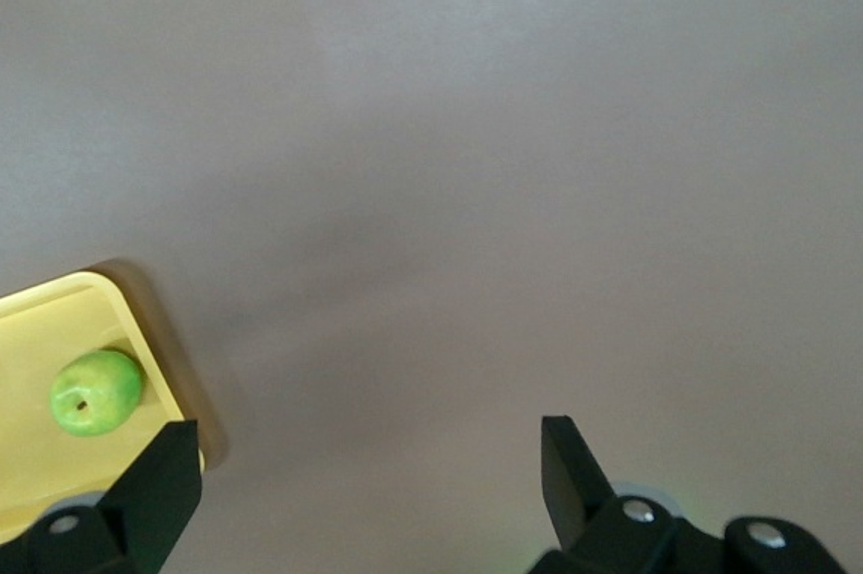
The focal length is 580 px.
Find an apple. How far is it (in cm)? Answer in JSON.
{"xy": [96, 391], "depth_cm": 55.9}
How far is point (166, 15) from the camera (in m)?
0.536
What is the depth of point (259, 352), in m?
0.624
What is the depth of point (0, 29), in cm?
54.2
